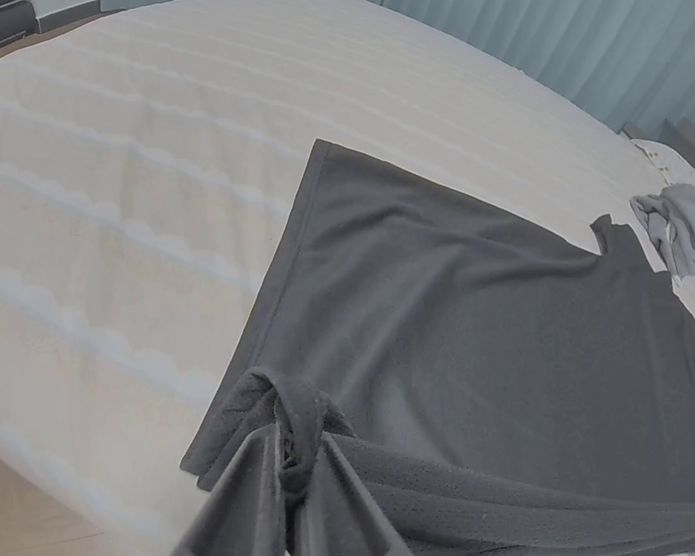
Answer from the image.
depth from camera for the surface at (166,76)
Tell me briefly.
The range from the camera to the surface at (166,76) is 32.6 cm.
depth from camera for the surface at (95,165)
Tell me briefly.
The range from the camera to the surface at (95,165) is 21.8 cm.
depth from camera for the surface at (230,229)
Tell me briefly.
The range from the camera to the surface at (230,229) is 23.2 cm.
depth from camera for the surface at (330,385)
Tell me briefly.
The range from the camera to the surface at (330,385) is 19.0 cm.
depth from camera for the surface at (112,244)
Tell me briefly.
The range from the camera to the surface at (112,244) is 18.9 cm.
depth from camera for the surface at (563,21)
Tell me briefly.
The range from the camera to the surface at (563,21) is 112.7 cm.
